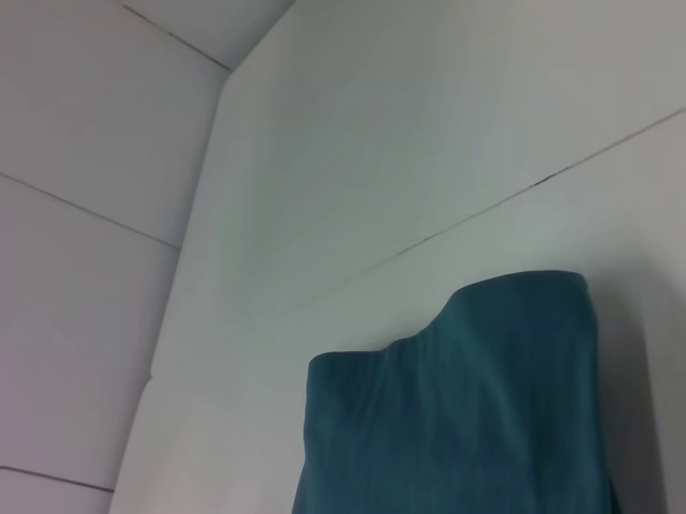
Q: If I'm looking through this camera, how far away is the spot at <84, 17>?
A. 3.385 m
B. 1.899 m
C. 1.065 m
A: C
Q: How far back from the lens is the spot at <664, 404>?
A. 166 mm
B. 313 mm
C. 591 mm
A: B
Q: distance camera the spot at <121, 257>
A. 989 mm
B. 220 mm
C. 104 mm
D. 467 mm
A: A
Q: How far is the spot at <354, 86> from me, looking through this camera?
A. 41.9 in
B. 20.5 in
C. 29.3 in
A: C
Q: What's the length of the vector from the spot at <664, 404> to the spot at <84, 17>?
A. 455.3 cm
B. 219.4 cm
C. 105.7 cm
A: C
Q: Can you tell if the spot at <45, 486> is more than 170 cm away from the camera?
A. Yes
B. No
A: B
